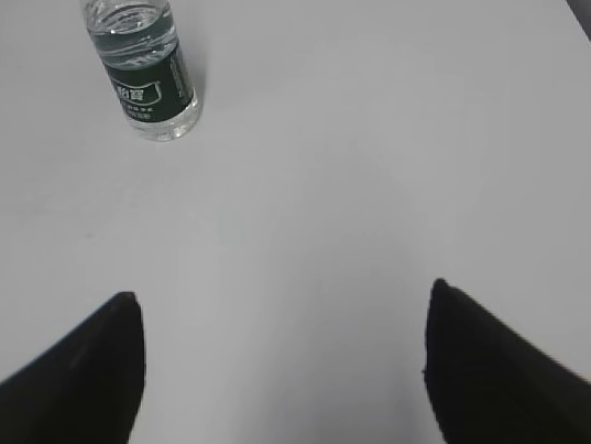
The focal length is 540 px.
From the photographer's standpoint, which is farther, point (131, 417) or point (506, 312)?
point (506, 312)

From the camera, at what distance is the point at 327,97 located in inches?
18.12

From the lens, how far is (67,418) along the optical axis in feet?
0.272

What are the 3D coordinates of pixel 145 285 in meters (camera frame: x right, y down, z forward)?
(-0.101, 0.043, 0.367)

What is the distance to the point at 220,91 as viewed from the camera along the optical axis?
18.52 inches

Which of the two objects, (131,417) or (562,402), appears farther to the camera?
(131,417)

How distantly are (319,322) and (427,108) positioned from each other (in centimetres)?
20.9

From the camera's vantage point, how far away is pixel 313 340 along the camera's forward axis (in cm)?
33.9

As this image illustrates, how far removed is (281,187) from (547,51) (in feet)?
0.899

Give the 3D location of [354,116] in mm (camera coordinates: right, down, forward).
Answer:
(49, -88, 446)

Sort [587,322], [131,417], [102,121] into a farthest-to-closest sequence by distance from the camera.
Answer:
[102,121] → [587,322] → [131,417]

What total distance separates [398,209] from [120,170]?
218mm

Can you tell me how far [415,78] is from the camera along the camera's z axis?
1.532 ft

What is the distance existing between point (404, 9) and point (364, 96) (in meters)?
0.126

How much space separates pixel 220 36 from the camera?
0.513 meters

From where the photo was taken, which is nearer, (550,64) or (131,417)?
(131,417)

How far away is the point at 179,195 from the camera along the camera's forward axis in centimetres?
40.9

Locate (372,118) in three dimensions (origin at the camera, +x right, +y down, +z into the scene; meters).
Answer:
(0.063, -0.085, 0.444)

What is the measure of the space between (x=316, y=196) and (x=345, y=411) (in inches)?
6.09

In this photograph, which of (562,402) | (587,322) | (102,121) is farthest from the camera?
(102,121)

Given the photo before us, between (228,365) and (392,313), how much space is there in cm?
10.8

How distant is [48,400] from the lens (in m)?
0.078

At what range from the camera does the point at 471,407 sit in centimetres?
9.7
